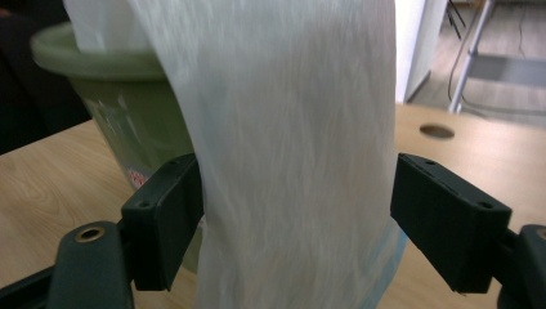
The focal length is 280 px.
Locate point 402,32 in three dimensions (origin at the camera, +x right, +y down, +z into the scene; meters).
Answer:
(0.740, -0.690, 1.582)

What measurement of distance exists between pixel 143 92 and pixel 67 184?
327 millimetres

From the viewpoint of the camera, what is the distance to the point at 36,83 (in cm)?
100.6

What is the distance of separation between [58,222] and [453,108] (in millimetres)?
1974

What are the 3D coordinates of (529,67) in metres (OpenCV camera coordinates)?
(1.338, -0.450, 1.447)

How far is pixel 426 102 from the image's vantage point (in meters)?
1.95

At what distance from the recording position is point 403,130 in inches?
17.34

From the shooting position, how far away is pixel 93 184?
14.42 inches

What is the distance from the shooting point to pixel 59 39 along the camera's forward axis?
7.39 inches

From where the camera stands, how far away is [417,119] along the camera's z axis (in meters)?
0.47

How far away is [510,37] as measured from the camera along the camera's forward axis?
3.19m

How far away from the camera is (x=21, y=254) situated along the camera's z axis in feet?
0.92

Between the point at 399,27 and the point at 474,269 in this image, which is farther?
the point at 399,27

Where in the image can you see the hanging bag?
(290,160)

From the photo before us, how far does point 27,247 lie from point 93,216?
62 mm

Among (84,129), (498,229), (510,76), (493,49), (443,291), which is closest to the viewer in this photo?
(498,229)

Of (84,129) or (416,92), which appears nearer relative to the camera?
(84,129)

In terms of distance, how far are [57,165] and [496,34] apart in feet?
14.72
